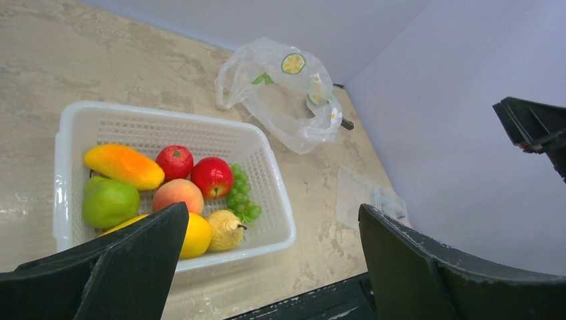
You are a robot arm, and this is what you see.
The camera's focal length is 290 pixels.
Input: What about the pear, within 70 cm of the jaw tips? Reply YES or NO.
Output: YES
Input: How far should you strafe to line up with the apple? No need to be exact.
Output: left: 13 cm
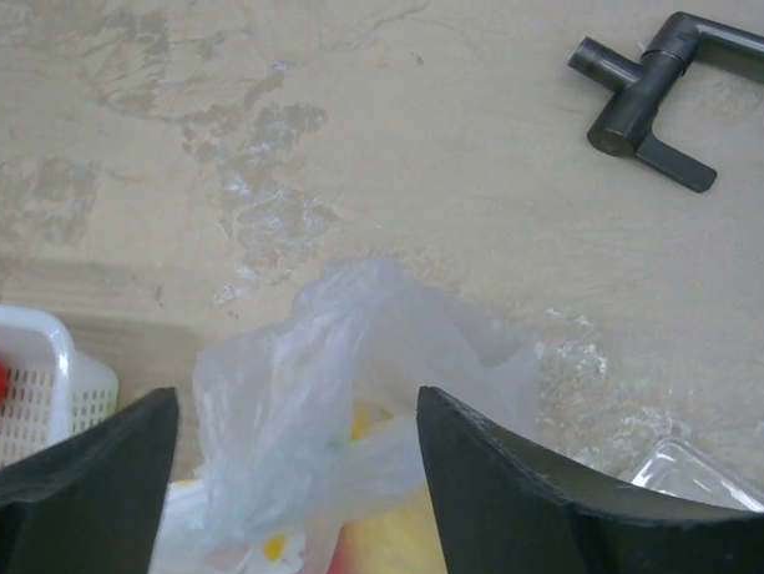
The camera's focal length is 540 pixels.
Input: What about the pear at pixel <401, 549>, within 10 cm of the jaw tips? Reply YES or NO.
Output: NO
